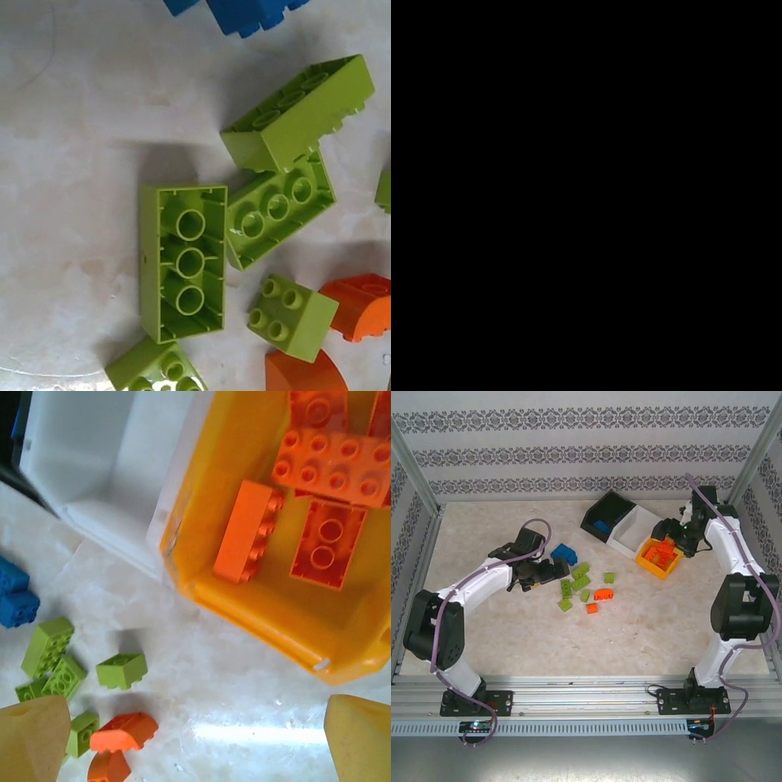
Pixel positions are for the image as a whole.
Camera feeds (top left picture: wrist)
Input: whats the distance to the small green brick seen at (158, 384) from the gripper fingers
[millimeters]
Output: 94 mm.
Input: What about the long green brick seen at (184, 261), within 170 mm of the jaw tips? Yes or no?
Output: Yes.
